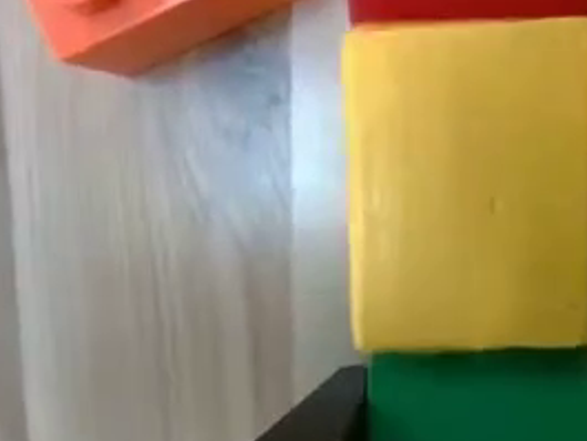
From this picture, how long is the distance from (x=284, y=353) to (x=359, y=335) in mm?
30

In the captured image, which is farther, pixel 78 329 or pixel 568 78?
pixel 78 329

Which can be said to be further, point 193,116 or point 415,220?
point 193,116

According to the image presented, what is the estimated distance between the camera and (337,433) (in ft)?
0.259

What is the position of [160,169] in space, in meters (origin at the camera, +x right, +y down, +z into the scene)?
(-0.018, -0.007, 0.108)

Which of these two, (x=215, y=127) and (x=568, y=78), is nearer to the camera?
(x=568, y=78)

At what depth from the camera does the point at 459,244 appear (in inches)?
3.00

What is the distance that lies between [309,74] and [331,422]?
0.048 m

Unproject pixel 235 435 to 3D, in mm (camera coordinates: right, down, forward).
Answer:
(-9, 33, 110)

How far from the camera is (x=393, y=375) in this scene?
0.269ft

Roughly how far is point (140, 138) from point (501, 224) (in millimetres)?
56

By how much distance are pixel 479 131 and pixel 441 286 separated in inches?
0.67

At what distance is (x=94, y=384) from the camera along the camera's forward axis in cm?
11.4

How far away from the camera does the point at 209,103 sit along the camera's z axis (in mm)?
105

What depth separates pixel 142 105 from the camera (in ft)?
0.352

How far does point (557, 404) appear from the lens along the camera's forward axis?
77mm

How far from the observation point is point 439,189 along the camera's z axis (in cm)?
7.6

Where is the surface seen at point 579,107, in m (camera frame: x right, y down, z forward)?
(0.030, -0.012, 0.073)

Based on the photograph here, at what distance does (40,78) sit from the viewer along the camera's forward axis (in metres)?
0.110

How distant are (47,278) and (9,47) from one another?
0.109 ft
